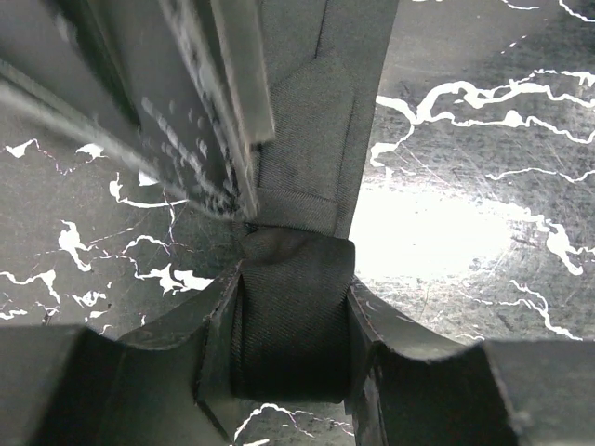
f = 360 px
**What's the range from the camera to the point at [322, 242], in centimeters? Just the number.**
13.4

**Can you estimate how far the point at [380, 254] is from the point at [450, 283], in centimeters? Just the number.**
3.2

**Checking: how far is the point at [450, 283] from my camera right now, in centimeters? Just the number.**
15.3

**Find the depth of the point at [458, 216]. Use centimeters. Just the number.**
15.4

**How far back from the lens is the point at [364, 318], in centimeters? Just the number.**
9.0

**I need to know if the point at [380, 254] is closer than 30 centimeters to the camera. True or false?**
True.

